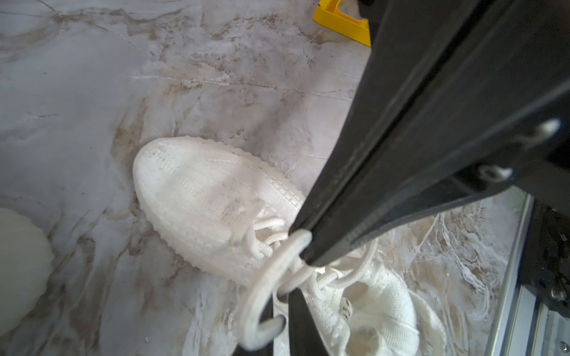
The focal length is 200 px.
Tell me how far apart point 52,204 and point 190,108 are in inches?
4.77

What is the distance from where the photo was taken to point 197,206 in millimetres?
125

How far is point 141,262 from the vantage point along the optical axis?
0.487 feet

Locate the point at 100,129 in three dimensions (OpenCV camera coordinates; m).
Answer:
(-0.148, -0.043, 0.163)

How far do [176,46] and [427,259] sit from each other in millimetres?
327

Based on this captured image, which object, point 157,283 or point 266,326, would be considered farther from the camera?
point 157,283

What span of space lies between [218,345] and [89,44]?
0.858ft

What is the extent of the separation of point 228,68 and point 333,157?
194 millimetres

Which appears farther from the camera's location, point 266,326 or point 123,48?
point 123,48

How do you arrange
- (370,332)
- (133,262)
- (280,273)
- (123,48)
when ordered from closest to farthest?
(280,273), (370,332), (133,262), (123,48)

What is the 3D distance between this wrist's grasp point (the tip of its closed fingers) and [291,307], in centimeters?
1.7

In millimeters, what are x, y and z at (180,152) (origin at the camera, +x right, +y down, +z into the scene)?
(-68, -21, 134)

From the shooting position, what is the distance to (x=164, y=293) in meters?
0.148

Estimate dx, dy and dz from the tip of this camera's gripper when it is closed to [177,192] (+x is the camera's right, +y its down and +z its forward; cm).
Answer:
(-6.6, -4.6, 3.2)

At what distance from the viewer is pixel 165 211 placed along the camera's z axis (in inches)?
4.91

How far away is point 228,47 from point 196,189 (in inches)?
6.43

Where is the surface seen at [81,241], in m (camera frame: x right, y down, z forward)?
(-0.143, 0.038, 0.143)

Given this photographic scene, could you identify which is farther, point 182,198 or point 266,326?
point 182,198

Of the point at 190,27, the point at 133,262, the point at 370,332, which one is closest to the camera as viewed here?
the point at 370,332

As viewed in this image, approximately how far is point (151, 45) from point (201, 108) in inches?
3.00

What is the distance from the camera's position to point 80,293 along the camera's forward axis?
13.6 centimetres

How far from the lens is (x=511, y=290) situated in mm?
227

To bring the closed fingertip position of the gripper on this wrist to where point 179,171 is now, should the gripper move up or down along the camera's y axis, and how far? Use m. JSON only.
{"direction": "up", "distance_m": 0.059}

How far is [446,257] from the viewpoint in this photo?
0.217 meters

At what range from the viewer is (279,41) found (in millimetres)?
231

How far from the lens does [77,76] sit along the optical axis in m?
0.169

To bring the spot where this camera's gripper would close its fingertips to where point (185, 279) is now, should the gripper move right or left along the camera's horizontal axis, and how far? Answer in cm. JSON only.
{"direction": "left", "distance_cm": 7.3}
